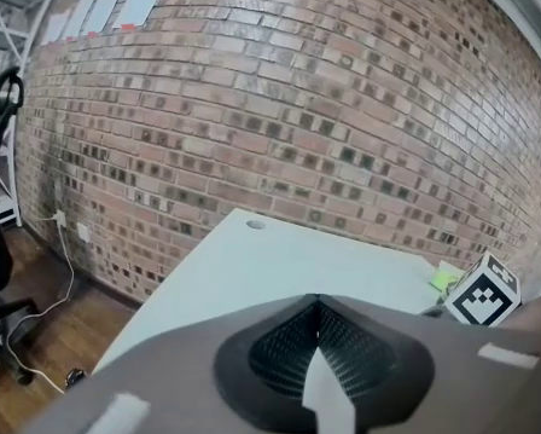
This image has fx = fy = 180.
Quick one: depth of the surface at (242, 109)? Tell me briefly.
54.1 cm, roughly.

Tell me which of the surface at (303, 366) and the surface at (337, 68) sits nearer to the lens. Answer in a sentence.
The closer one is the surface at (303, 366).

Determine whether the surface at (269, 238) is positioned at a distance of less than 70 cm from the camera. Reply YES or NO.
YES

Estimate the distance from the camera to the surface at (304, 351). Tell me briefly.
8.8 cm.

